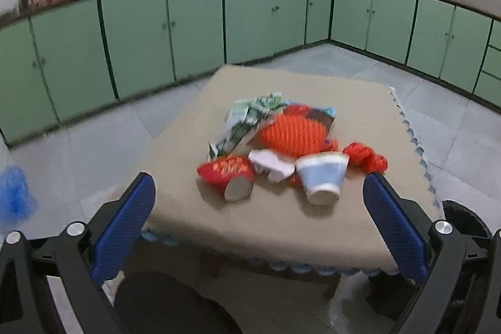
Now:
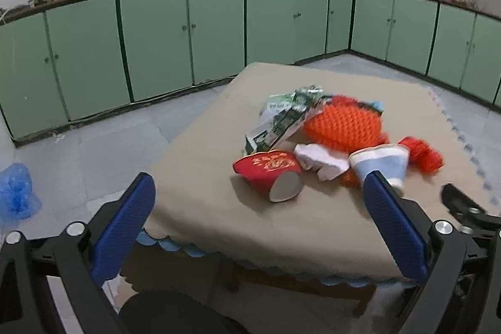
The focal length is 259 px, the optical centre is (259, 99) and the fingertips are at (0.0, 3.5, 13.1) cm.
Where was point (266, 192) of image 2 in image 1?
[222, 193]
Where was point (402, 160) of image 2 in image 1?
[340, 166]
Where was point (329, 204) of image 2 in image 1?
[277, 202]
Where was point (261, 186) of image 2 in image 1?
[219, 188]
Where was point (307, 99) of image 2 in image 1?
[257, 112]
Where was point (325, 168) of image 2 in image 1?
[273, 172]
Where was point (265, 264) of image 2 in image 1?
[225, 250]
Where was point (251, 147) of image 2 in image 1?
[214, 152]
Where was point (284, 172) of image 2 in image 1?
[236, 177]
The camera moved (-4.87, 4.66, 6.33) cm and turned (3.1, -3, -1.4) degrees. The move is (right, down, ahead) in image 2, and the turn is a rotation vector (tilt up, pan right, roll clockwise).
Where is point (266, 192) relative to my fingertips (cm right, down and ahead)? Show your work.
Match in image 1: (222, 193)
Lens distortion: too large to triangulate
Estimated depth ~ 30.1 cm
Right of the camera ~ 0.8 cm
Down from the camera ~ 11.4 cm
From the fingertips = (right, down, depth) - fingertips = (0.8, 11.4, 30.1) - (0.0, 3.5, 13.1) = (0.8, 7.9, 17.0) cm
If I closed now, would that point be between the fingertips? no
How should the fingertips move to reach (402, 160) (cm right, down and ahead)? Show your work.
Match in image 1: (340, 166)
Lens distortion: too large to triangulate
Estimated depth ~ 29.9 cm
Right of the camera ~ 18.9 cm
Down from the camera ~ 8.1 cm
From the fingertips = (right, down, depth) - fingertips = (18.9, 8.1, 29.9) - (0.0, 3.5, 13.1) = (18.9, 4.6, 16.8) cm
If I closed now, would that point be between the fingertips? no
